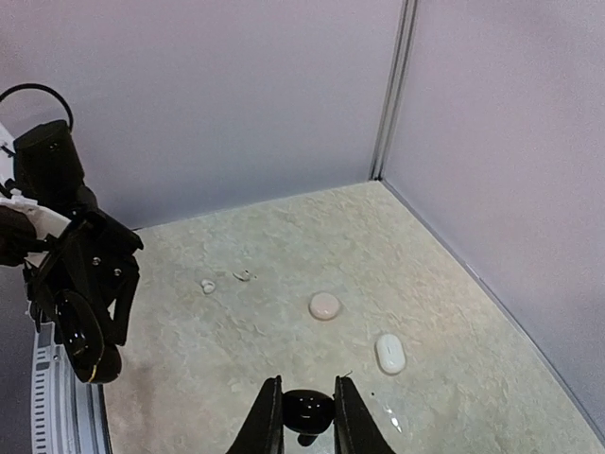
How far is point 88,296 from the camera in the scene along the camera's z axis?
0.17 m

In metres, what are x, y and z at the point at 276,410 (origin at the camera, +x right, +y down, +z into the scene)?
(-0.007, 0.049, 0.076)

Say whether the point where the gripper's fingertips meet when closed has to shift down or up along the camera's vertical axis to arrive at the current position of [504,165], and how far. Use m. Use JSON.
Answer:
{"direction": "up", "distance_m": 0.165}

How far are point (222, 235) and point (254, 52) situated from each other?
37.4 centimetres

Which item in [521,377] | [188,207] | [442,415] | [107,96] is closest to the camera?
[442,415]

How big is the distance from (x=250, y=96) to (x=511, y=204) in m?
0.56

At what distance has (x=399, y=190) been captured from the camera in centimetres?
82.4

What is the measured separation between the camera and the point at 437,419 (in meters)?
0.38

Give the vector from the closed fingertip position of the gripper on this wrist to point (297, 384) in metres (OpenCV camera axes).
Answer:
(-0.011, 0.174, 0.331)

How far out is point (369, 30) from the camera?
0.62 metres

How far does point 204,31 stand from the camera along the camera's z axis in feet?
1.62

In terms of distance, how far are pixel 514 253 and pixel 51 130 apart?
71.0cm

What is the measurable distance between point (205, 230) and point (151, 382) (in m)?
0.34

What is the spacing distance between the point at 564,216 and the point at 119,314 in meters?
0.60

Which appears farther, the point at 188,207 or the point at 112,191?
the point at 188,207

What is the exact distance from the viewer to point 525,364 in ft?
1.47

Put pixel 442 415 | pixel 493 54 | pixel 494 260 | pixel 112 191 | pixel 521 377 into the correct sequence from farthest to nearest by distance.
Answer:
pixel 112 191 → pixel 494 260 → pixel 493 54 → pixel 521 377 → pixel 442 415

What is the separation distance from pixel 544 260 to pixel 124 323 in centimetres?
61.2

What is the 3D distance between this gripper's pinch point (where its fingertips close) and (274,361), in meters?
0.39

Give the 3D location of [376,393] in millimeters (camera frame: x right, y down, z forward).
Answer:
(106, 244, 417)

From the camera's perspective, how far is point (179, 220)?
669mm

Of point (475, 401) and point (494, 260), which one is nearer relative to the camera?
point (475, 401)

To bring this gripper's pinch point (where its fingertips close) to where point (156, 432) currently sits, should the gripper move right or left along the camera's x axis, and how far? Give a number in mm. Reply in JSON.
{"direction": "left", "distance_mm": 200}

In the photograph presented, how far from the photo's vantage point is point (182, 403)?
381mm

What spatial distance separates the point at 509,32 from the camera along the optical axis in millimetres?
413

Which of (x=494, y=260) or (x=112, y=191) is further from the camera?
(x=112, y=191)

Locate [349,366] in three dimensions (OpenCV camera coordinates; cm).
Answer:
(6.8, 21.1, 45.0)
